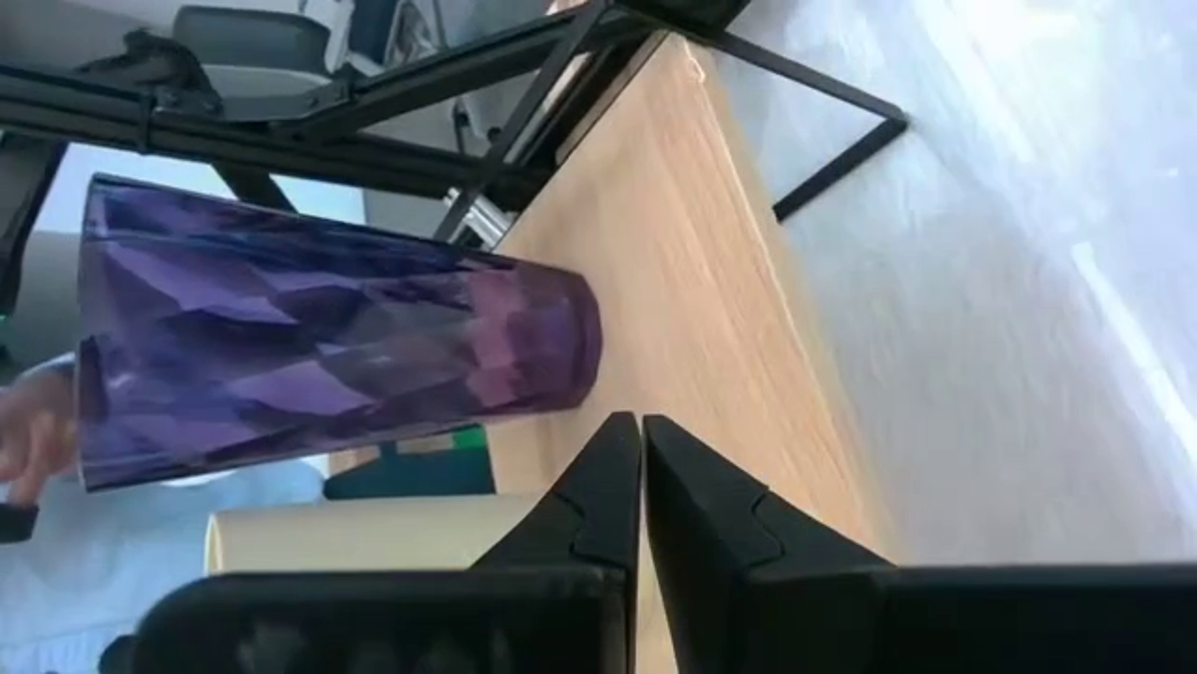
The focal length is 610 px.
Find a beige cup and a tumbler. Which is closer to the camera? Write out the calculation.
Beige cup: at (337, 543), depth ≈ 16.7 cm
Tumbler: at (337, 366), depth ≈ 19.0 cm
Compare the depths: 16.7 < 19.0
Closer: beige cup
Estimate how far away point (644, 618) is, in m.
0.21
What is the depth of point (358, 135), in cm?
41.8
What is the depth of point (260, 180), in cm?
40.6
